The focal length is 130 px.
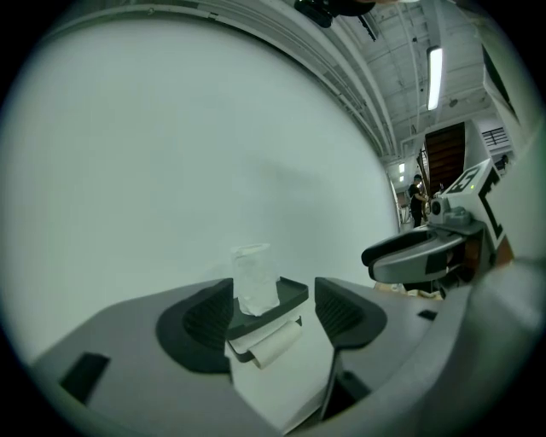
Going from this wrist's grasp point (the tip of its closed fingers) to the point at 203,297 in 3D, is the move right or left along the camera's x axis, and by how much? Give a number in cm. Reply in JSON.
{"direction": "left", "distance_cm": 4.4}

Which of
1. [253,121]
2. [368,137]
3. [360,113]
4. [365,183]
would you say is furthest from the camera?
[368,137]

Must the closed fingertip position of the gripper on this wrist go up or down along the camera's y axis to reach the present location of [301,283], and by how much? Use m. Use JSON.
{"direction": "down", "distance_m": 0.073}

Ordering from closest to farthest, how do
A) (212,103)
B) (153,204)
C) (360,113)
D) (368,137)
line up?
1. (153,204)
2. (212,103)
3. (360,113)
4. (368,137)

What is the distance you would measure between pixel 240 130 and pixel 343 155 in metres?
0.686

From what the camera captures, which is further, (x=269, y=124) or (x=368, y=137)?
(x=368, y=137)

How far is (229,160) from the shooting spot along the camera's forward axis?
9.86 inches

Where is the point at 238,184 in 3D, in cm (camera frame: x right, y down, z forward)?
(-7.3, -6.7, 25.5)

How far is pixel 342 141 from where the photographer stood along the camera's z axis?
76.8cm

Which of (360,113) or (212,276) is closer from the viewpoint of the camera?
(212,276)

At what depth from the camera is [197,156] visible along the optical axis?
0.689ft

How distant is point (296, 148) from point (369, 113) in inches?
74.90

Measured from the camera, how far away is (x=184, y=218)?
0.608 ft

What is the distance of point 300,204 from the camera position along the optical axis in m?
0.361

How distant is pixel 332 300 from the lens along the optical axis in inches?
2.53

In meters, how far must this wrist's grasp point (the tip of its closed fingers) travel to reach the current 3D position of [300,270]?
0.232

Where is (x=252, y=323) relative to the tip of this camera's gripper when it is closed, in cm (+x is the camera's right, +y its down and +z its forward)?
(-3.7, 8.4, 2.8)

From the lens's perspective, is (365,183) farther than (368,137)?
No

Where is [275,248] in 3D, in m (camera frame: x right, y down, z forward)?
(0.002, 0.070, 0.281)

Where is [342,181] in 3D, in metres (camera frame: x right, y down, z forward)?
(0.345, -0.183, 0.595)

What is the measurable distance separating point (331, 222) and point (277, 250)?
10.54 inches

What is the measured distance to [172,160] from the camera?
182 millimetres

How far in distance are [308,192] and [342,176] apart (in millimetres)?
355

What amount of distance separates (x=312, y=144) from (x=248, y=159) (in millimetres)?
339

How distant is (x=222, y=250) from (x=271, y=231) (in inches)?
4.49

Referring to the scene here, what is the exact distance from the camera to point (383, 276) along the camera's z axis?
10.0 centimetres

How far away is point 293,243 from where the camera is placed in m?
0.316
